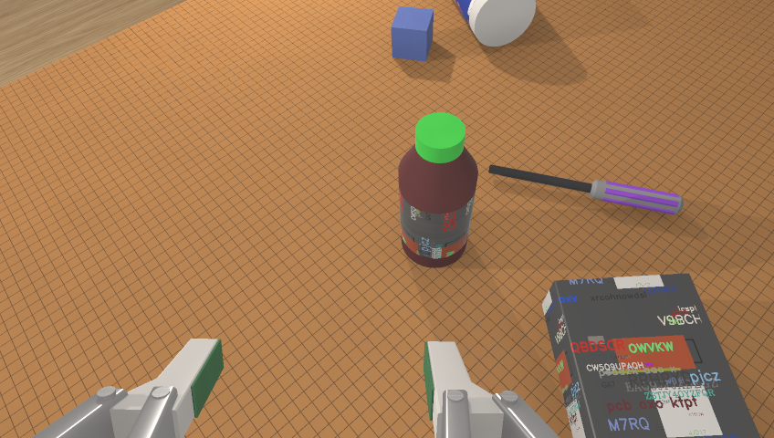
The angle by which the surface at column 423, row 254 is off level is 90°.
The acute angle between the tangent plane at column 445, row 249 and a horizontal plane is 90°.
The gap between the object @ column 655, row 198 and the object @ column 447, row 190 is 5.3 centimeters.
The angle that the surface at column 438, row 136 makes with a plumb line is 90°.
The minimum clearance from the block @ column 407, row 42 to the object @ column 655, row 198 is 16.1 centimeters.
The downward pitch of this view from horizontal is 56°.
